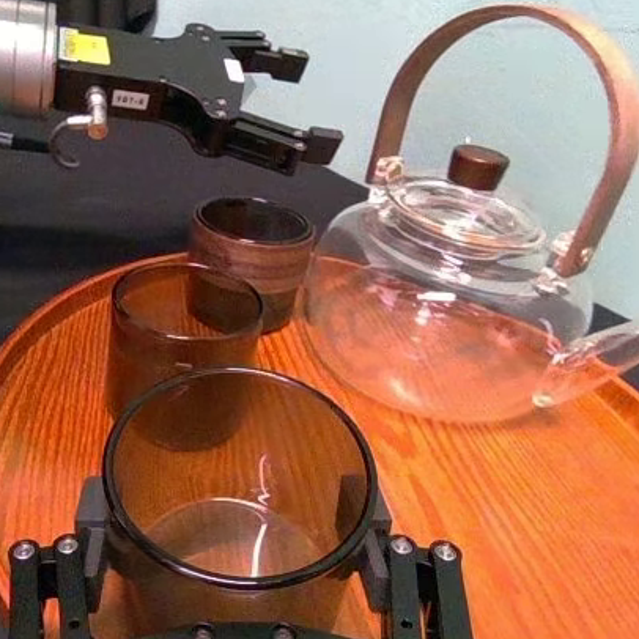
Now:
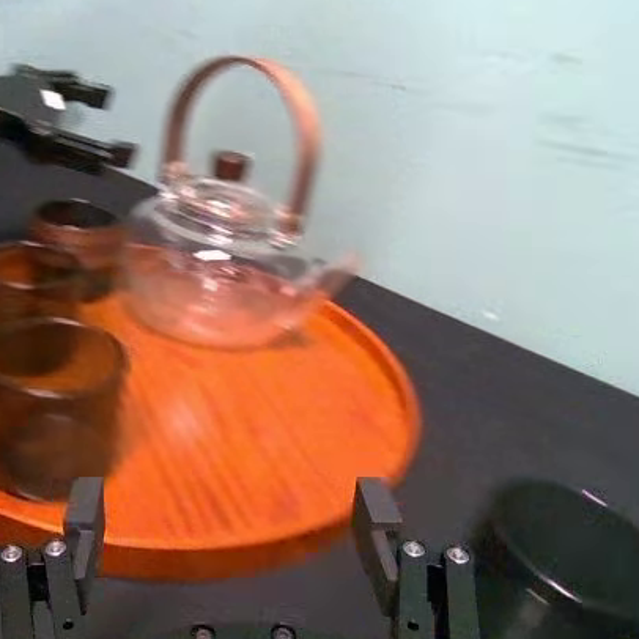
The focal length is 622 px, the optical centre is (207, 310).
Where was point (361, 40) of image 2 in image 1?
out of view
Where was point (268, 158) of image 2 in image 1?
[492, 142]
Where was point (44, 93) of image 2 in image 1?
[221, 61]
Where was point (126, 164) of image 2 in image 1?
[328, 159]
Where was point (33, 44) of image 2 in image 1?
[209, 0]
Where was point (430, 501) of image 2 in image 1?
out of view
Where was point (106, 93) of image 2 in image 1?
[301, 61]
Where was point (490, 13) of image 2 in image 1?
out of view
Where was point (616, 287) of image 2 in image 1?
out of view
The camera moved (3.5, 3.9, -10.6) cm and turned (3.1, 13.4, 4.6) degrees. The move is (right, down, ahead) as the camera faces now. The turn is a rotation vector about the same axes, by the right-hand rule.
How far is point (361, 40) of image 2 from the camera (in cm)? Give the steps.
Same point in image 1: out of view, so can't triangulate
Depth by eye ~ 57.0 cm
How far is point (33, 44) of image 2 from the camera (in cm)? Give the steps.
Same point in image 1: (209, 0)
Lens distortion: small
Corrected for the turn = (209, 0) rotated by (-3.1, -13.4, -4.6) degrees = (39, 39)
Disparity in x = 39 - 33 = 6 px, too small to triangulate
Depth by eye ~ 92.0 cm
